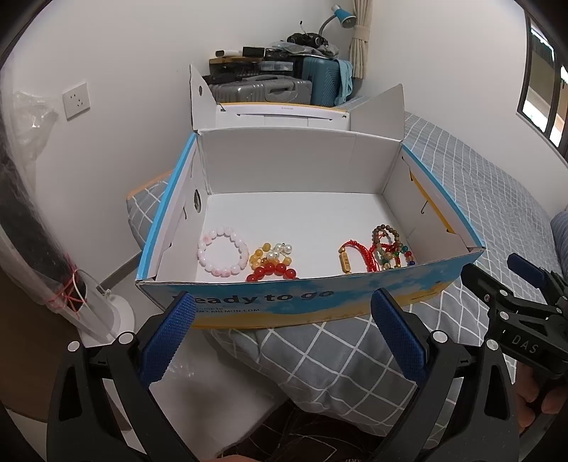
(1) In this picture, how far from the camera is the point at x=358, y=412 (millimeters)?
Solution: Roughly 190mm.
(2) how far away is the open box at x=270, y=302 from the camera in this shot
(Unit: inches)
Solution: The camera is 6.5in from the open box at x=270, y=302.
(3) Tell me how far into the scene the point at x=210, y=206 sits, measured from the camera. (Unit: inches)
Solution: Looks like 13.3in.
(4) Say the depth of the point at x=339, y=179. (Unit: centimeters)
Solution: Maybe 36.2cm.
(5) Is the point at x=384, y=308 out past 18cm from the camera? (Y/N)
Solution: N
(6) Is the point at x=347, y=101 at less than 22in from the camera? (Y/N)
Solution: N
